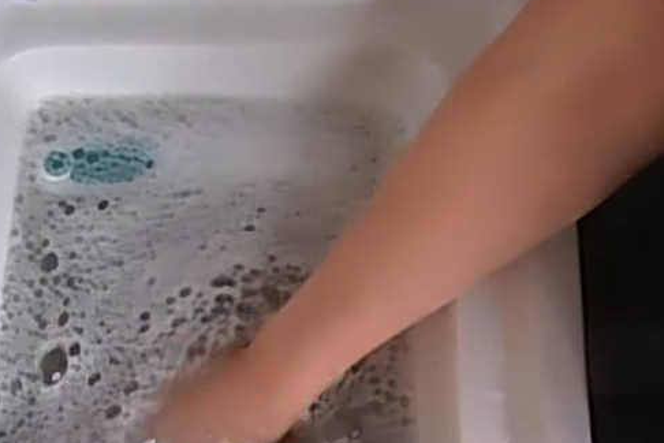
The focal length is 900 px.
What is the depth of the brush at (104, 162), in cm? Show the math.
Opposite edges: (41, 170), (154, 161)
Real span across the view ≈ 7.0 cm
Apparent span = √((154 − 41)² + (170 − 161)²) = 113 px
Depth = focal length × real span / apparent span = 900 × 7.0 / 113 = 55.8 cm
